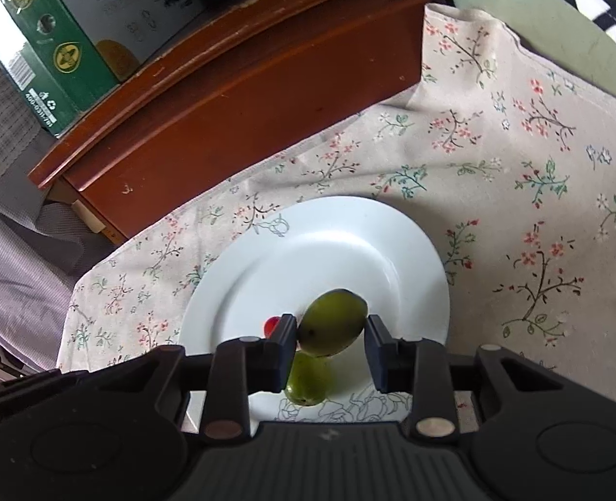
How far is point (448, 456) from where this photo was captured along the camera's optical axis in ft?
0.160

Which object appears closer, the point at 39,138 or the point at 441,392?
the point at 441,392

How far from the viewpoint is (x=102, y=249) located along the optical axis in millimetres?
596

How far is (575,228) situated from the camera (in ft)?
0.600

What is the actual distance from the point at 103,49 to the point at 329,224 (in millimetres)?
259

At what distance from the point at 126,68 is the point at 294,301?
263 millimetres

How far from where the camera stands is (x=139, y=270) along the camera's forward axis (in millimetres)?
389

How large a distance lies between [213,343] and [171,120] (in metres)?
0.212

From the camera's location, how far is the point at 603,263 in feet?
0.530

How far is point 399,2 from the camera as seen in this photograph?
0.837ft

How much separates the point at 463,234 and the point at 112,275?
406 millimetres

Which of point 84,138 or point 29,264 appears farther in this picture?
point 29,264

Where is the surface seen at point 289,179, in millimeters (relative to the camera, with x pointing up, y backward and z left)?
(69, -346, 18)

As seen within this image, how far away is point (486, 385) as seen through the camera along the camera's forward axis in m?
0.072

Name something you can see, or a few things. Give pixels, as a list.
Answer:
- tomato (271, 325)

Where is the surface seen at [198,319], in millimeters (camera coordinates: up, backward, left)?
(-56, -278, 88)

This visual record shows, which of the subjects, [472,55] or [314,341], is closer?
[314,341]

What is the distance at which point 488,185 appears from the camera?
233mm
